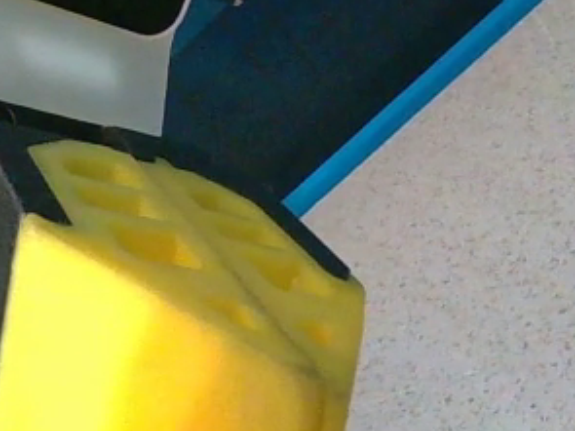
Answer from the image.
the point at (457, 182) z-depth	0.582 meters.
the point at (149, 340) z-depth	0.077 meters.
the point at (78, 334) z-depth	0.078 meters.
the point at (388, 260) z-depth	0.559 meters.
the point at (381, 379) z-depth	0.468 meters.
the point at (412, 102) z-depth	0.755 meters.
